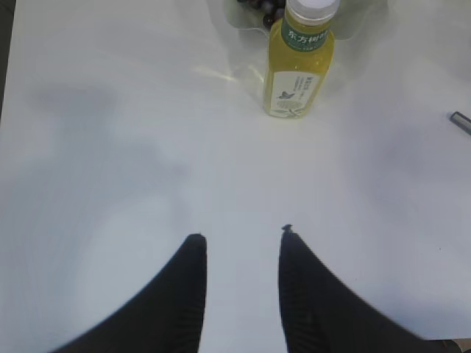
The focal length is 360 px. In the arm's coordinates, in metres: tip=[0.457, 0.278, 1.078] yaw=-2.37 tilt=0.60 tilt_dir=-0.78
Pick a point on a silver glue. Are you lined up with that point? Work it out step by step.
Silver glue: at (460, 122)
Going straight down, the gripper lands at: (241, 252)
Gap right in the picture ≈ 0.268 m
Gap up in the picture ≈ 0.161 m
Picture right, in the arm's axes = (cos(yaw), sin(yaw)) = (cos(-2.37), sin(-2.37)) = (-0.717, -0.697)
Picture up, in the arm's axes = (-sin(yaw), cos(yaw)) = (0.697, -0.717)
Move = gap right · picture right + gap up · picture up = 0.268 · (-0.717, -0.697) + 0.161 · (0.697, -0.717) = (-0.080, -0.302) m
New position = tip + move = (0.457, 0.278) + (-0.080, -0.302) = (0.377, -0.024) m
Length of the move = √((-0.080)² + (-0.302)²) = 0.312 m
Lined up (within 0.02 m)? 0.312 ≥ 0.02, so no
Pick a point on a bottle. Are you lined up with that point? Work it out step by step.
Bottle: at (297, 66)
Going straight down, the gripper lands at: (241, 252)
Gap right in the picture ≈ 0.050 m
Gap up in the picture ≈ 0.169 m
Picture right, in the arm's axes = (cos(yaw), sin(yaw)) = (cos(-2.37), sin(-2.37)) = (-0.717, -0.697)
Picture up, in the arm's axes = (-sin(yaw), cos(yaw)) = (0.697, -0.717)
Move = gap right · picture right + gap up · picture up = 0.050 · (-0.717, -0.697) + 0.169 · (0.697, -0.717) = (0.082, -0.156) m
New position = tip + move = (0.457, 0.278) + (0.082, -0.156) = (0.539, 0.122) m
Length of the move = √(0.082² + (-0.156)²) = 0.176 m
Lined up (within 0.02 m)? 0.176 ≥ 0.02, so no
